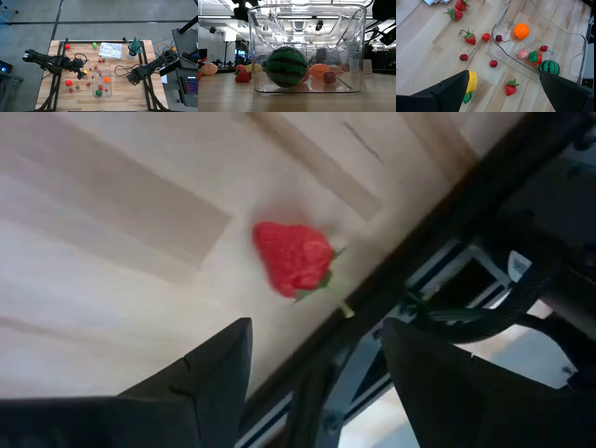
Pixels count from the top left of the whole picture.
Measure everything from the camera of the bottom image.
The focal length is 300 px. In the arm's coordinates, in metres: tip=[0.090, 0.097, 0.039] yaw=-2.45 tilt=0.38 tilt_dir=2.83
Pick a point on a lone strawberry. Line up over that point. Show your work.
Lone strawberry: pixel (294, 259)
Where the gripper would land: (310, 291)
Error right in the picture ≈ -0.005 m
Error up in the picture ≈ 0.013 m
Picture right, in the arm's axes = (cos(yaw), sin(yaw)) = (cos(-2.45), sin(-2.45)) = (-0.770, -0.638)
Picture up, in the arm's axes = (-sin(yaw), cos(yaw)) = (0.638, -0.770)
Move = error right × picture right + error up × picture up = -0.005 × (-0.770, -0.638) + 0.013 × (0.638, -0.770) = (0.012, -0.007) m
Goal = tip + move = (0.090, 0.097) + (0.012, -0.007) = (0.102, 0.090) m
Length of the move = √(0.012² + (-0.007)²) = 0.014 m
Lined up already (within 0.02 m)? 0.014 < 0.02, so yes
